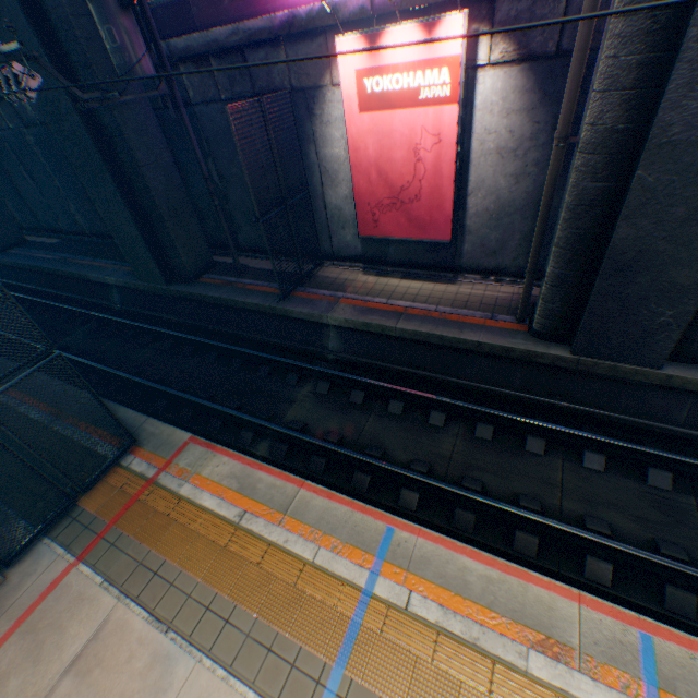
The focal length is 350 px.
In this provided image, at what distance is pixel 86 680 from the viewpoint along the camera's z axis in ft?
13.9

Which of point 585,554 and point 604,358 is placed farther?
point 604,358

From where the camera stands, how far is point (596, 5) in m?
4.86

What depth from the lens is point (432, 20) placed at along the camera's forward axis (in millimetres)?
6547

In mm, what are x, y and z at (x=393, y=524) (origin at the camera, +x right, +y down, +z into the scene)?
(659, 2610, 5203)

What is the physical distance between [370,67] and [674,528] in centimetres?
1034

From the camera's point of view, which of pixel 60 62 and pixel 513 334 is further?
pixel 60 62

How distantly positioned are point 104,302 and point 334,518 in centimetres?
1397

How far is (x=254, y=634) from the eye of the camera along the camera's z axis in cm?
439

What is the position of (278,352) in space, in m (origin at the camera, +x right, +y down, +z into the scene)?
(-2.13, 0.12, 10.59)

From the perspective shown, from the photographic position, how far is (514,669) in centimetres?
385

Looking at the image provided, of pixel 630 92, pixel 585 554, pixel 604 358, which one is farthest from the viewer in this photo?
pixel 604 358

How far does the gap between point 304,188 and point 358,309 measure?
4.03 m

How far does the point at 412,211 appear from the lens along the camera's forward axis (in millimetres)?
8961

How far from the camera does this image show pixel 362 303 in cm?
988

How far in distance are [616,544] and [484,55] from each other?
9.15 m

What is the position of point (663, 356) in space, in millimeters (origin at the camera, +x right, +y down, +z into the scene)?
(5895, 133, 6539)

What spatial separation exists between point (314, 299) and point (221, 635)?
7.88 metres

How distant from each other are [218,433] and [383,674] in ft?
19.8

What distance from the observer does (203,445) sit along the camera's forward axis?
6785 millimetres

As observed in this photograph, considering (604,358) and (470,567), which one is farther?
(604,358)

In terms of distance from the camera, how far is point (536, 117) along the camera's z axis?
7.29 m

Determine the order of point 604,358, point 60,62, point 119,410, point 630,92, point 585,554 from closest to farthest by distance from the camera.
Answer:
1. point 630,92
2. point 585,554
3. point 604,358
4. point 119,410
5. point 60,62
